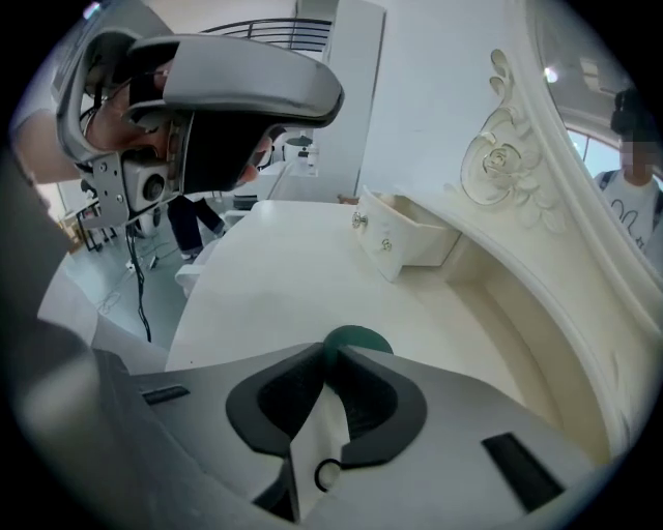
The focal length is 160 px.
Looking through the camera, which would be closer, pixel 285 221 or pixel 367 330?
pixel 367 330

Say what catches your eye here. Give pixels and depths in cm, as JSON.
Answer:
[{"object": "drawer", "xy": [400, 239], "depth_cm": 15.9}]

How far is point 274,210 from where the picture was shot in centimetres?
31.6

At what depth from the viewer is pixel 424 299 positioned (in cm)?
16.6

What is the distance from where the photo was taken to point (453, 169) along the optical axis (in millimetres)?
272

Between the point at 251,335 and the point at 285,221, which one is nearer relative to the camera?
the point at 251,335

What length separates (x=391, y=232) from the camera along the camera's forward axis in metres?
0.169

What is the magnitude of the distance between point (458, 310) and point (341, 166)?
910mm

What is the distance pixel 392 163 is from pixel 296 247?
0.565 metres

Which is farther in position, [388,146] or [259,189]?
[259,189]

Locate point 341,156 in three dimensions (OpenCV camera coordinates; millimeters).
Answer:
(51, -606, 782)

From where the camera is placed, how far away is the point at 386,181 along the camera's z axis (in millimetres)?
578

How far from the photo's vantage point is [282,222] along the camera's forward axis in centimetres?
27.5

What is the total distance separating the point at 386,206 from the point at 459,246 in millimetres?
109

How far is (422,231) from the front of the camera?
0.516 ft

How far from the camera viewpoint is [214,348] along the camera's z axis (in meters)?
0.095

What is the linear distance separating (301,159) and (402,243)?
7.639 ft

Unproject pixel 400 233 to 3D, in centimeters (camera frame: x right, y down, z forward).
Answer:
(7.3, -3.2, 15.7)
